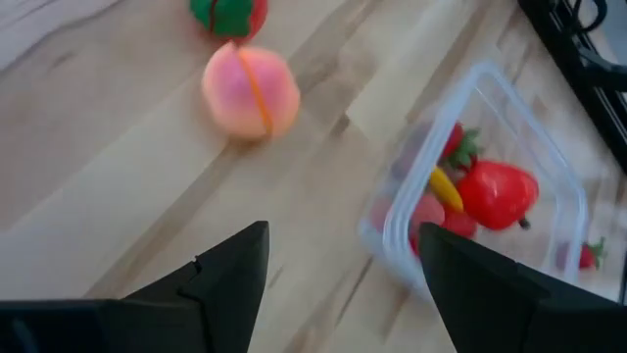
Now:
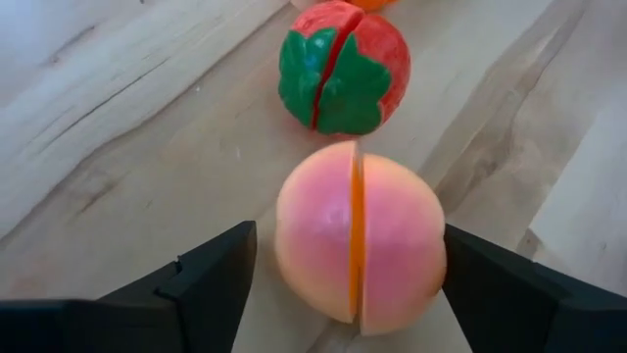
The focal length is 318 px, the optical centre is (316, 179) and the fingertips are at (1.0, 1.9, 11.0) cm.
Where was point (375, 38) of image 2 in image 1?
out of view
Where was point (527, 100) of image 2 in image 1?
[348, 41]
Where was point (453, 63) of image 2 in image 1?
[302, 9]
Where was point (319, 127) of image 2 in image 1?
[215, 30]
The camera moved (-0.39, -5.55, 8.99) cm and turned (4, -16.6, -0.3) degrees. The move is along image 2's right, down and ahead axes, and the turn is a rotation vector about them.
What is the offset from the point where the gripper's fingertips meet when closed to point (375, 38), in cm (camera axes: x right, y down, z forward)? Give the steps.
Same point in image 1: out of view, so can't triangulate
Depth ≈ 9.5 cm
Right of the camera = (x - centre x) · depth / focal length = (375 - 316) · 9.5 / 318 = 1.8 cm
Down from the camera = (y - centre y) · depth / focal length = (38 - 179) · 9.5 / 318 = -4.2 cm
From the fingertips = (right, down, depth) - fingertips = (1.8, -4.2, 9.5) - (1.0, 1.9, 11.0) = (0.8, -6.1, -1.5) cm
Between the fingers? no
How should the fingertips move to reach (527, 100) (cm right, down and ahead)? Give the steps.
Same point in image 1: (348, 41)
Lens distortion: small
Without the rotation = (348, 41) rotated by (-4, 16.6, 0.3) degrees = (445, 58)
Parallax in x = 445 - 527 = -82 px
Pixels from centre = 445 - 316 = 129 px
Depth = (focal length · move right - pixels from centre · move ahead) / parallax = (318 · (-0.39) - 129 · 8.99) / (-82) = (-124.02 - 1159.71) / (-82) = -1283.73 / (-82) = 15.7 cm
Right of the camera ≈ 10.6 cm
Down from the camera ≈ -3.9 cm
From the fingertips = (right, down, depth) - fingertips = (10.6, -3.9, 15.7) - (1.0, 1.9, 11.0) = (9.6, -5.8, 4.7) cm
Between the fingers? no
